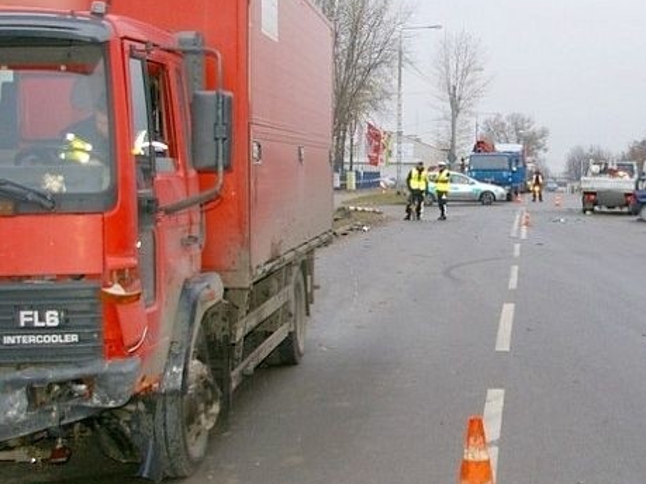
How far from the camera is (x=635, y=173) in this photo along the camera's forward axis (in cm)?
5405

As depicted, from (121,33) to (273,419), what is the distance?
368 cm

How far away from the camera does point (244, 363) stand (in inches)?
299

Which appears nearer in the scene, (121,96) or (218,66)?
(121,96)

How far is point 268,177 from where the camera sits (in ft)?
24.8

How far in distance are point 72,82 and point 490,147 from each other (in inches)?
2329

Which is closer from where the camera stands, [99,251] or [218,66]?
[99,251]

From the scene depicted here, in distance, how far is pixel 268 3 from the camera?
24.2 feet

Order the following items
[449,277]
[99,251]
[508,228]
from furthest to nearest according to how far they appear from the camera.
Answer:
[508,228]
[449,277]
[99,251]

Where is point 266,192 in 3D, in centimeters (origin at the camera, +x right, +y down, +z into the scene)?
(-39, -35, 751)

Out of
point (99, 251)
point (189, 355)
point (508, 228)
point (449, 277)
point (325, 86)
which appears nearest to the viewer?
point (99, 251)

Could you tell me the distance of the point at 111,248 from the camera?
188 inches

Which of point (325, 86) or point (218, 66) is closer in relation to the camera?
point (218, 66)

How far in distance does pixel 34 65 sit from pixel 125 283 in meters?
1.08

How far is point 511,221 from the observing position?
36123mm

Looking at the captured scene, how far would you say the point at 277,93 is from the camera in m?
7.91

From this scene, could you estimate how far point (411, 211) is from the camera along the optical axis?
121ft

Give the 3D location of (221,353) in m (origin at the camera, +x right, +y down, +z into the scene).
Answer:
(-0.65, 0.71, 6.91)

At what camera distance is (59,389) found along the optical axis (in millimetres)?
4816

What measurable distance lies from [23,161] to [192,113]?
1.29 metres

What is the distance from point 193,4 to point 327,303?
8.59 meters

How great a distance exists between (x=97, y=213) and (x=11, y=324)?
0.61 metres

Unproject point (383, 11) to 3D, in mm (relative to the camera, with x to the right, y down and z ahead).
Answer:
(2013, -7673, 36315)
